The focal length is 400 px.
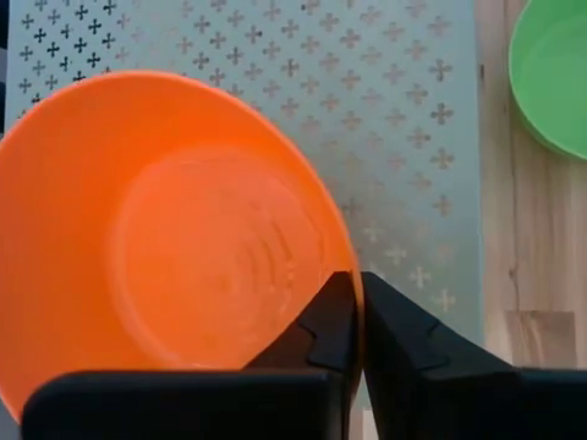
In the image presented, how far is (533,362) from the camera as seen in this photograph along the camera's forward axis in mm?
235

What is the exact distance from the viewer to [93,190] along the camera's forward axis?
5.52 inches

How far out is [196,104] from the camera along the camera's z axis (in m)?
0.12

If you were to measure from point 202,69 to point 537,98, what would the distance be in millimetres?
208

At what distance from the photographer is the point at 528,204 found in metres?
0.24

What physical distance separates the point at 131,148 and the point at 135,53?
0.233ft

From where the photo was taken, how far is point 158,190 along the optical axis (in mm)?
144

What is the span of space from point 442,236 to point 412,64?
0.06 metres

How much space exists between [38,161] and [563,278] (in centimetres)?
27.2

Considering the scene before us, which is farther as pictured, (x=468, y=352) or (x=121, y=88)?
(x=121, y=88)

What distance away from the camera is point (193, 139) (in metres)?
0.13

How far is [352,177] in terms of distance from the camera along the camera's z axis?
0.469 feet

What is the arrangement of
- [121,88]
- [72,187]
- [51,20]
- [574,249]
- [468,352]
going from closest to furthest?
[468,352], [121,88], [72,187], [51,20], [574,249]

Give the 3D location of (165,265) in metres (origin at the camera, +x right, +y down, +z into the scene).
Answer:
(-0.045, 0.016, 0.145)

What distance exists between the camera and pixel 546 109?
240mm

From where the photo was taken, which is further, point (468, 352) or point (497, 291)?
point (497, 291)

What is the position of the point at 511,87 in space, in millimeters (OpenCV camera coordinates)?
(122, -74, 213)

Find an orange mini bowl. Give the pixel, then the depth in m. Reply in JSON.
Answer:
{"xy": [158, 232], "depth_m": 0.145}
